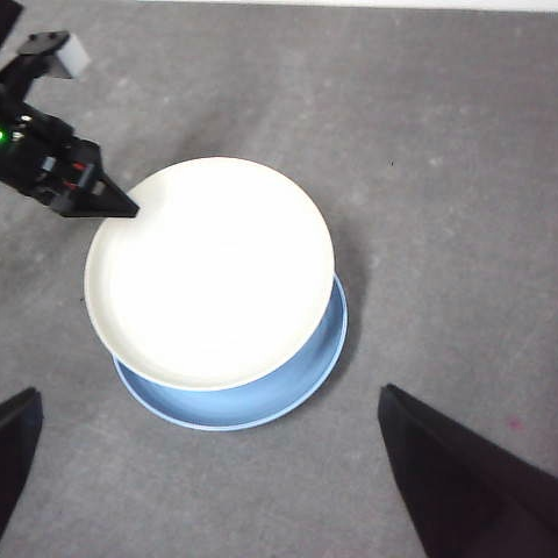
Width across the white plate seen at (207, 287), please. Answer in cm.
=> ~19.5 centimeters
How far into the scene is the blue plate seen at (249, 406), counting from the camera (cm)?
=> ~40.6 centimeters
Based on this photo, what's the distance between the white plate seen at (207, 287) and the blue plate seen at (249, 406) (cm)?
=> ~10.0 centimeters
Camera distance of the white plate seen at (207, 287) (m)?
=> ~0.430 meters
